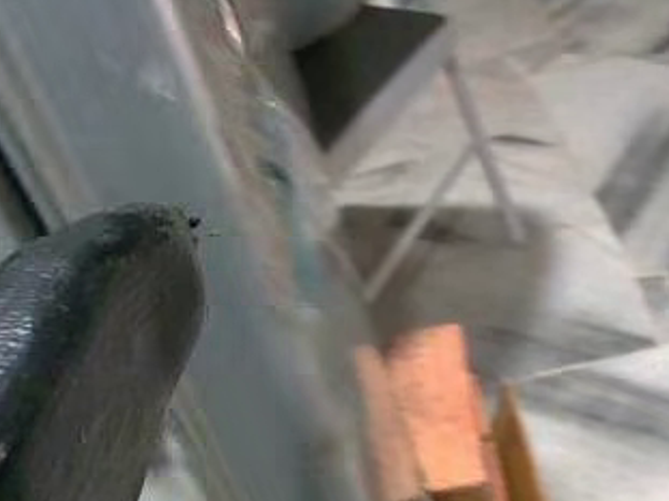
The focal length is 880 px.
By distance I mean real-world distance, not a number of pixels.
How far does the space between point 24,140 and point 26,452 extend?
0.363 feet

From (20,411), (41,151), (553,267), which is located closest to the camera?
(20,411)

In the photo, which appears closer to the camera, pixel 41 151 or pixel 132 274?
pixel 132 274

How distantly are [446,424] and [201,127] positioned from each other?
656mm

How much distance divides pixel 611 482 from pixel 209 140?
835mm

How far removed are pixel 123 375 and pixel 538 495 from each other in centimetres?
83.4

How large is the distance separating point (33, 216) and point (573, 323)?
37.69 inches

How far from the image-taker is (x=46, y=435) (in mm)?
66

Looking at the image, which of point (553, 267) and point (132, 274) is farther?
point (553, 267)

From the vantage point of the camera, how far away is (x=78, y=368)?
7.1 centimetres

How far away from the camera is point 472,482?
0.736 metres

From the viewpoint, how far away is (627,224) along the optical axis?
1167 millimetres

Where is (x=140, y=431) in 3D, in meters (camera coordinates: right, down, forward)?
(-0.019, 0.018, 0.090)

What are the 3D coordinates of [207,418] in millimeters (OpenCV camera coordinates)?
(-29, 38, 207)

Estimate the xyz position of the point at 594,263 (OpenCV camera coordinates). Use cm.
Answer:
(34.2, 1.7, 112.5)

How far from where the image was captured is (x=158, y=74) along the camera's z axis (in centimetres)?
16.0

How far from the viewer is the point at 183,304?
4.05 inches

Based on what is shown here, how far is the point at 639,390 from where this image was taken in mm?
967

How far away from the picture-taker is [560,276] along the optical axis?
44.10 inches

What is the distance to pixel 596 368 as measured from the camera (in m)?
0.998

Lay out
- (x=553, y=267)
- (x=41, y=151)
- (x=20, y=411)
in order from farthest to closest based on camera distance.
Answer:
(x=553, y=267) → (x=41, y=151) → (x=20, y=411)

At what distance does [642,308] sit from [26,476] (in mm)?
1067
